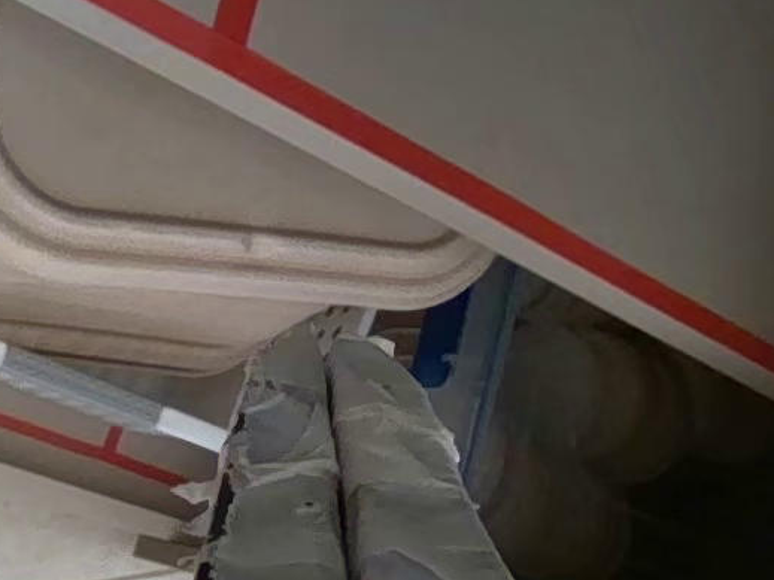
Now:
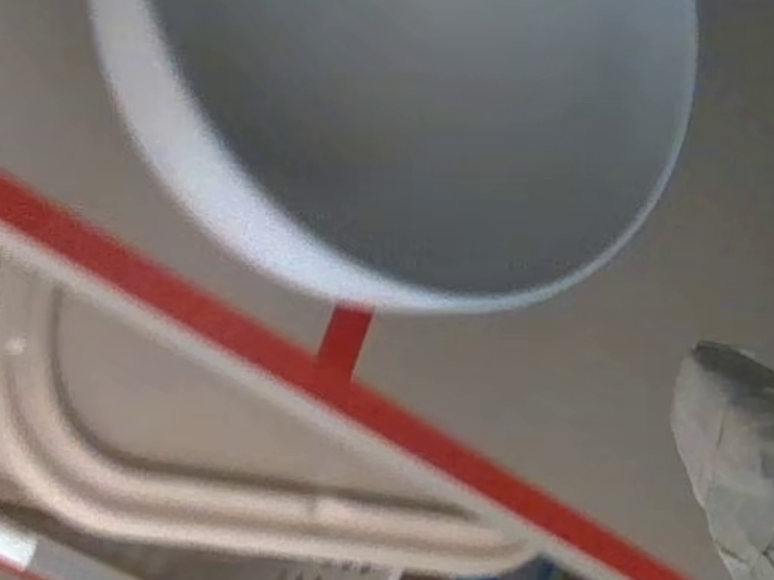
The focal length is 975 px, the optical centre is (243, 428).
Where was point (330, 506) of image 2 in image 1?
[264, 241]
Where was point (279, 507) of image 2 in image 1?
[217, 243]
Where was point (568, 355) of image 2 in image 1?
[449, 32]
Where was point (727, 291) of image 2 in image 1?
out of view
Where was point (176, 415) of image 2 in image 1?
[112, 164]
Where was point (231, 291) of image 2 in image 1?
out of view
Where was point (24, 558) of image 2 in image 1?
out of view
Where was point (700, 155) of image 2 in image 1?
out of view
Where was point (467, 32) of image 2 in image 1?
out of view
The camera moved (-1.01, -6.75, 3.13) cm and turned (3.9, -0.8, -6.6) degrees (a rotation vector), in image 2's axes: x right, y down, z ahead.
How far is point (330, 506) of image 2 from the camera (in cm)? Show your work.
Same point in image 1: (264, 241)
Lens distortion: small
Without the rotation = (264, 241) rotated by (-3.9, 0.8, 6.6) degrees = (295, 313)
Disparity in y = 313 - 506 = -193 px
Pixels from centre = 313 - 428 = -115 px
Depth = (focal length * move down - pixels from centre * move ahead) / disparity = (975 * (-6.75) - (-115) * 3.13) / (-193) = (-6581.25 - (-359.95)) / (-193) = -6221.3 / (-193) = 32.2 cm
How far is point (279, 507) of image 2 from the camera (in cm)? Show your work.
Same point in image 1: (217, 243)
Lens distortion: small
Without the rotation = (217, 243) rotated by (-3.9, 0.8, 6.6) degrees = (248, 310)
Disparity in y = 310 - 507 = -197 px
Pixels from centre = 310 - 428 = -118 px
Depth = (focal length * move down - pixels from centre * move ahead) / disparity = (975 * (-6.75) - (-118) * 3.13) / (-197) = (-6581.25 - (-369.34)) / (-197) = -6211.91 / (-197) = 31.5 cm
